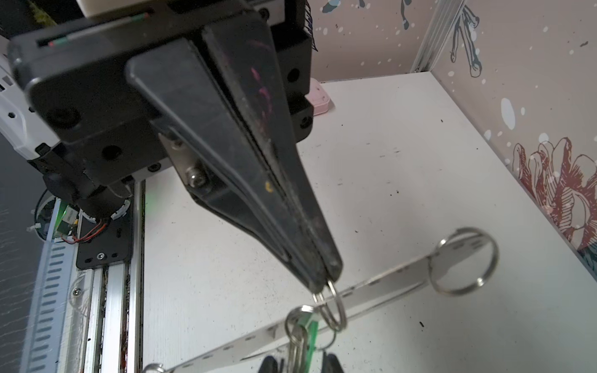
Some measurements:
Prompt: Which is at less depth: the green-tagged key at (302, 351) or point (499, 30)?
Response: the green-tagged key at (302, 351)

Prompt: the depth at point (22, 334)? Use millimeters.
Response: 358 millimeters

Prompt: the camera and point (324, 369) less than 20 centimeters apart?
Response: yes

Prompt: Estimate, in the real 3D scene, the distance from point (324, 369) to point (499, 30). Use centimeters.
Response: 77.3 centimeters

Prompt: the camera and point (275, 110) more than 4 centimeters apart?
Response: yes

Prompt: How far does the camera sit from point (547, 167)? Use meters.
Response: 0.556 meters

